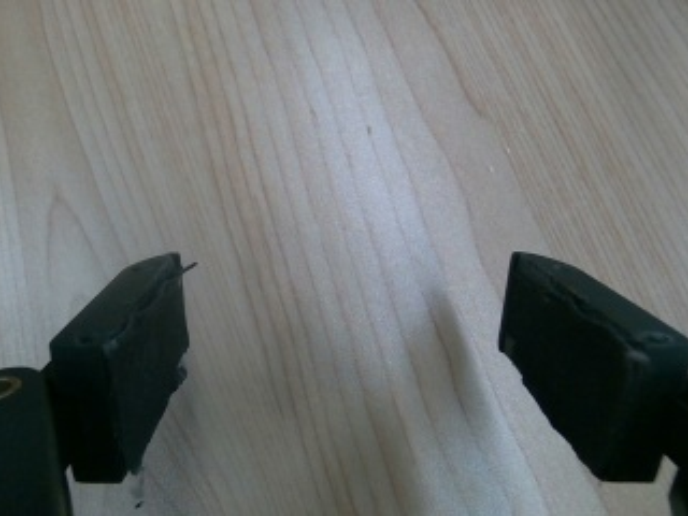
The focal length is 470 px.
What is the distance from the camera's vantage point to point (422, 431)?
0.126 m

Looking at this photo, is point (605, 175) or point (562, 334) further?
point (605, 175)

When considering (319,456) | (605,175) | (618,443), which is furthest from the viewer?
(605,175)

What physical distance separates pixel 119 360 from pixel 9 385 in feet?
0.051

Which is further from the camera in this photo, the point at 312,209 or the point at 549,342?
the point at 312,209

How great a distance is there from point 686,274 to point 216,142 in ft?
0.462

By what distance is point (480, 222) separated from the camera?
0.138 meters

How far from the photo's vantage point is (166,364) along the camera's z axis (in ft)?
0.277

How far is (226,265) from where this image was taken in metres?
0.130

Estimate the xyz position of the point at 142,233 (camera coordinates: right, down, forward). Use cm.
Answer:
(-5.8, -0.7, 13.0)

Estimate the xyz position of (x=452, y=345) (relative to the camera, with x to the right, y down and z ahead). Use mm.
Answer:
(29, 24, 131)

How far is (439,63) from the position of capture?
147 millimetres

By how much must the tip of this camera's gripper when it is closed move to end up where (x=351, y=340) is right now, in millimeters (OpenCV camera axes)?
(2, 14, 16)

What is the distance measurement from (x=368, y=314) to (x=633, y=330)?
70 millimetres

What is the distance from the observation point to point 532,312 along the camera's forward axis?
0.297 feet

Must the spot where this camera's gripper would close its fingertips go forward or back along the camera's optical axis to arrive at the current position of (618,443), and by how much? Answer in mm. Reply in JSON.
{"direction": "back", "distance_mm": 41}

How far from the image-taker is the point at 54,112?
13.5 centimetres

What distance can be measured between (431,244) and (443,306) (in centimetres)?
1.8

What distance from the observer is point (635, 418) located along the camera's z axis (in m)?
0.070

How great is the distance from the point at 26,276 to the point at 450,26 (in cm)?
14.8

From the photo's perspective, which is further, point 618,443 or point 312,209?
point 312,209

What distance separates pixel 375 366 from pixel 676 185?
0.341ft

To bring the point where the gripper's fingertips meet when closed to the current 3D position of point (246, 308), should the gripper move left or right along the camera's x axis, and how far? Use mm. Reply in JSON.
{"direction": "left", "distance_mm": 27}

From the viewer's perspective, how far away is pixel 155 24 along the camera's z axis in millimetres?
143

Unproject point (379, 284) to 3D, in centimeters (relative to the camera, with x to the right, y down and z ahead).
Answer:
(1.0, 0.8, 13.3)

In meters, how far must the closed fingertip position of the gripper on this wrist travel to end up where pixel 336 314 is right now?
0.019

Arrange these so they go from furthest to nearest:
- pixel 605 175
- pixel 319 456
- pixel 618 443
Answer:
pixel 605 175 > pixel 319 456 > pixel 618 443
